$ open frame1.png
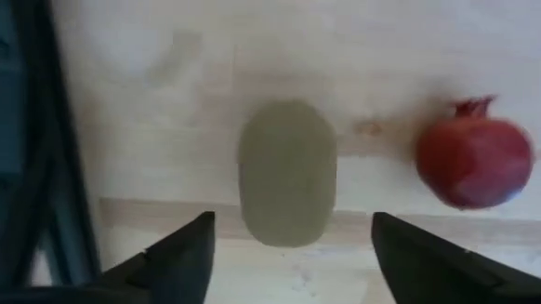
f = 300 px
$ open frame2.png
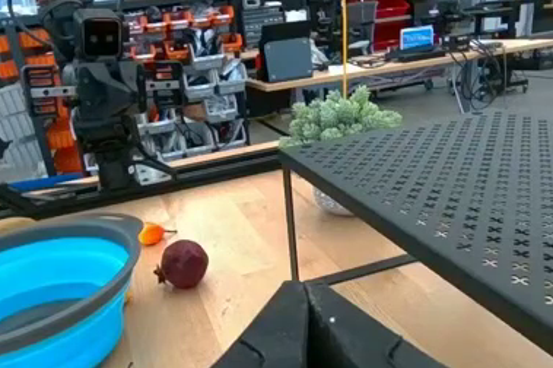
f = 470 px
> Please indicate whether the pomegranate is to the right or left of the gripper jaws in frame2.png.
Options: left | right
left
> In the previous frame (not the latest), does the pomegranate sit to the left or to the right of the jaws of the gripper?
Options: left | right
right
